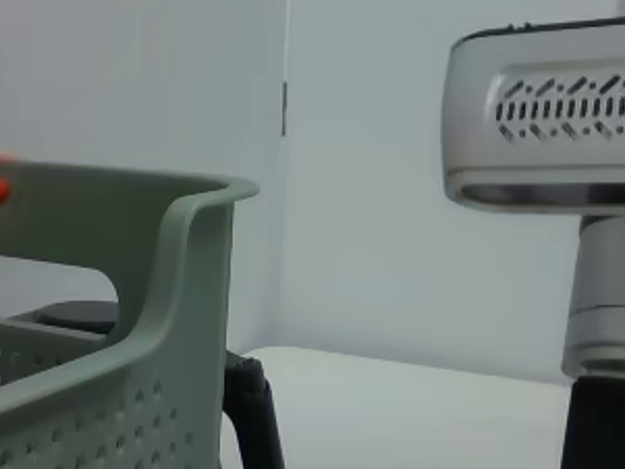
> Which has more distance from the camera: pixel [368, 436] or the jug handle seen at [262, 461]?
pixel [368, 436]
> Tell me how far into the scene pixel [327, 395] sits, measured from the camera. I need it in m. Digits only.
0.874
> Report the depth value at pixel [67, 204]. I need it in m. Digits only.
0.452
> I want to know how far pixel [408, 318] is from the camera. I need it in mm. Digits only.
976
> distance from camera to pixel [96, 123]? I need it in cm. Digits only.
76.3
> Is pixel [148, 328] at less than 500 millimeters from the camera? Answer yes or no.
yes
